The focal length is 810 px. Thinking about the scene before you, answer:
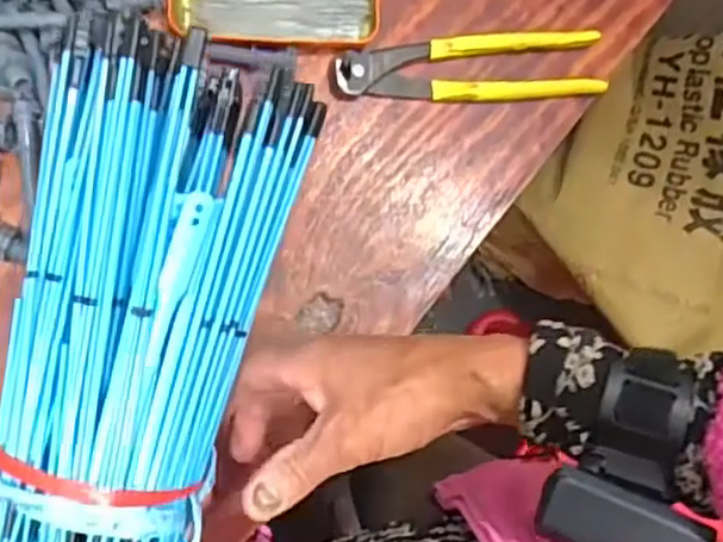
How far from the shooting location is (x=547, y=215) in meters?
1.199

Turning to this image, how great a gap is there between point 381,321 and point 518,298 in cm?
88.8

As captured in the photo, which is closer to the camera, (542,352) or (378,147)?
(542,352)

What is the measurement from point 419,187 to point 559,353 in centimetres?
27.3

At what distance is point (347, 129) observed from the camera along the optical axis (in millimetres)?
591

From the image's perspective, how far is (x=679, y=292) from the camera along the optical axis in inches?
43.59

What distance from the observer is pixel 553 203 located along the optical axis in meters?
1.199

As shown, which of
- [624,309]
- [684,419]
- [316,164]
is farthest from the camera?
[624,309]

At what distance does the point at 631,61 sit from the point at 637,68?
14 millimetres

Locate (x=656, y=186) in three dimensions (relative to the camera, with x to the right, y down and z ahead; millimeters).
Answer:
(424, -121, 1150)

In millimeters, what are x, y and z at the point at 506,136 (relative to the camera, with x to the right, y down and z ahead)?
(111, -102, 614)

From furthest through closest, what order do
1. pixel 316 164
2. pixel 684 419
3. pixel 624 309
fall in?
pixel 624 309 → pixel 316 164 → pixel 684 419

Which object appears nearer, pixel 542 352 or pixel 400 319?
pixel 542 352

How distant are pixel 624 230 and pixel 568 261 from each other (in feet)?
0.304

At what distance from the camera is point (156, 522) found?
1.161ft

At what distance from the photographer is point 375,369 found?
381 mm

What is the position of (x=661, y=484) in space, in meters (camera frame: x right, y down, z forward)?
(0.128, 0.091, 0.340)

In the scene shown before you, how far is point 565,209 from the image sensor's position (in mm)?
1180

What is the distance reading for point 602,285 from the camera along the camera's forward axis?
111.9cm

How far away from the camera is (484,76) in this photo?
61.3cm

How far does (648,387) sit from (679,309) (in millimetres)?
834

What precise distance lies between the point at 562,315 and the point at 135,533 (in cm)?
115.7

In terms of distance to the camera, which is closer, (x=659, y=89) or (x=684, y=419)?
(x=684, y=419)
